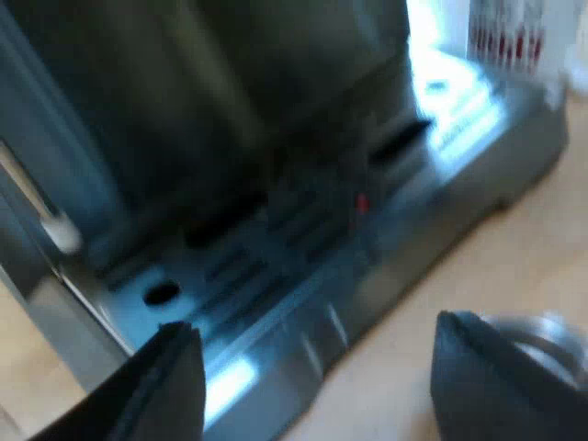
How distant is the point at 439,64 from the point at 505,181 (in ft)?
0.34

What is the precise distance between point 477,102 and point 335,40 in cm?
10.1

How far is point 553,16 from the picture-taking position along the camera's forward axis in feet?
1.27

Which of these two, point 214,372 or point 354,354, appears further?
point 354,354

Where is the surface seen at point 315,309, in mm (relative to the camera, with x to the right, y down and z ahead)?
(6, 35, 262)

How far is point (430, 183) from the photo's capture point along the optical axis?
306mm

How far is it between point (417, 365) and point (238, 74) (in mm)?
193

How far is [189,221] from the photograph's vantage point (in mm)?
312

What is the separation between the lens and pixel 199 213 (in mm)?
316

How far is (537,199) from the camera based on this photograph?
1.199 ft

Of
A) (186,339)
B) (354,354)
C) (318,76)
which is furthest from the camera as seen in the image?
(318,76)

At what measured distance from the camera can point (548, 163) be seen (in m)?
0.37

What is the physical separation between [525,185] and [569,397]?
0.29m

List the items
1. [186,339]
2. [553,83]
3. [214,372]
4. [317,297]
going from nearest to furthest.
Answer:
[186,339] → [214,372] → [317,297] → [553,83]

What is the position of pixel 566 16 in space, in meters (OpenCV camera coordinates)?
(0.184, -0.152, 0.391)

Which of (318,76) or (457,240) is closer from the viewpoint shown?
(457,240)

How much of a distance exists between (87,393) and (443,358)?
0.19 m

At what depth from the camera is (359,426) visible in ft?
0.90

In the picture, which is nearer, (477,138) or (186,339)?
(186,339)

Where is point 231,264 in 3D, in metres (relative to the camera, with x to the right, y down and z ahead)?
(-0.036, 0.015, 0.284)

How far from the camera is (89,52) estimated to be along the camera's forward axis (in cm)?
26.0

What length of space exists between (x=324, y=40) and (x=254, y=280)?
0.589 feet

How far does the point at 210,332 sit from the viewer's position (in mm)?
256
